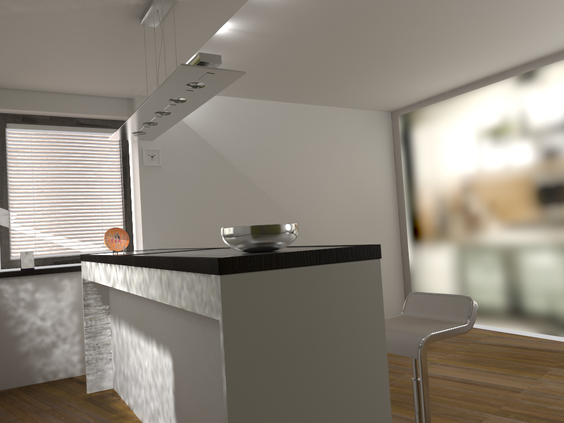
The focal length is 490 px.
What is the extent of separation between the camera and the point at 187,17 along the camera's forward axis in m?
3.24

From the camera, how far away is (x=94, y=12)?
10.1 ft

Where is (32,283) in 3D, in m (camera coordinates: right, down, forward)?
(-2.25, 0.65, 4.42)

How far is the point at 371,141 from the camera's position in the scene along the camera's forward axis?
6408mm

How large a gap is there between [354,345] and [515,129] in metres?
4.13

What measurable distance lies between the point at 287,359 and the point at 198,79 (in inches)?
57.5

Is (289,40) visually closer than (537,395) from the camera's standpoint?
No

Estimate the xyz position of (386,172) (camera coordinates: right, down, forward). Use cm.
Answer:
(140, -52, 650)

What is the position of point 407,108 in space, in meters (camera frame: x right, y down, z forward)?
(1.64, -1.34, 6.35)

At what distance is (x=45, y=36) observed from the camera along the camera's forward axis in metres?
3.38

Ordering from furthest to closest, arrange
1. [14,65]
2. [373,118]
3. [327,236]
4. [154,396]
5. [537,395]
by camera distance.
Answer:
[373,118], [327,236], [14,65], [537,395], [154,396]

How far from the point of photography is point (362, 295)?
5.86ft

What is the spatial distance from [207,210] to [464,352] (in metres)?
2.88

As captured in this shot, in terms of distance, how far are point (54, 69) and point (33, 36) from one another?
0.65 meters

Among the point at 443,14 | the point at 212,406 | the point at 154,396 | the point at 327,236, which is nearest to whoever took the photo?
the point at 212,406

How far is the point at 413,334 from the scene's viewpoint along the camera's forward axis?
82.2 inches

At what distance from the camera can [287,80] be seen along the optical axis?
4.96 metres

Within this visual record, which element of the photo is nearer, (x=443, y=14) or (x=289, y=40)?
(x=443, y=14)

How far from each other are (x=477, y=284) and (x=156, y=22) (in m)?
4.31

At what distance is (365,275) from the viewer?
1804 mm

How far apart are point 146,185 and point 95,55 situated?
145 centimetres

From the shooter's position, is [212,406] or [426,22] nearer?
[212,406]

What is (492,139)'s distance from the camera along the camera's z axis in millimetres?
5263
